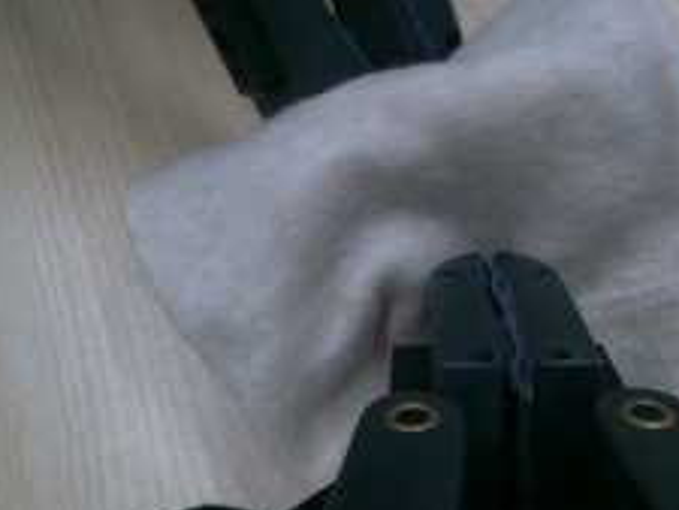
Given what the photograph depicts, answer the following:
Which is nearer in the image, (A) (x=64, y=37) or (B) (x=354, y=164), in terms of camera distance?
(B) (x=354, y=164)

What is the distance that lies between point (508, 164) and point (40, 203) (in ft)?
0.341

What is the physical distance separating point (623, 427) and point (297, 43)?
0.262 feet

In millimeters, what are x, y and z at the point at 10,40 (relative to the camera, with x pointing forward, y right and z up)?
(170, -78, 52)

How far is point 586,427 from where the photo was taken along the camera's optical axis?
62mm

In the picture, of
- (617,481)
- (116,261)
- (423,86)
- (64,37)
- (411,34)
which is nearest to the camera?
(617,481)

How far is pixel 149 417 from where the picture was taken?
12.2 centimetres

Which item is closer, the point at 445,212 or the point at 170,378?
the point at 445,212

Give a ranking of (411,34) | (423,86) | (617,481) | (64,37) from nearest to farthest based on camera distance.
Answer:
(617,481) → (423,86) → (411,34) → (64,37)

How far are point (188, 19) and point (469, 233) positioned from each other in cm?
10.9

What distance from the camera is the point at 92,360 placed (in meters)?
0.129

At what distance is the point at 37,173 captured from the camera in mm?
151

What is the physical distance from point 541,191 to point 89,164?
0.339 ft

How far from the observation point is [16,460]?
0.122 metres

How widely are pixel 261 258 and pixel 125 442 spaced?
51mm

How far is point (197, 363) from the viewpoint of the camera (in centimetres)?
12.6

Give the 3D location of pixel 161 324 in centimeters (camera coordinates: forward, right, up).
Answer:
(13.0, -3.3, -1.3)

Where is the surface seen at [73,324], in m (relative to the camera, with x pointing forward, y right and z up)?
(0.133, -0.050, -0.013)

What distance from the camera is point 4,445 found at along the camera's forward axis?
0.406 ft

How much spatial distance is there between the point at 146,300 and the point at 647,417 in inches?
3.89

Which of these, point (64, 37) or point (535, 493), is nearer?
point (535, 493)

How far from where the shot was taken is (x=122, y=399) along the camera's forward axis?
0.124m

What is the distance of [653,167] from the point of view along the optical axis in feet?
0.274
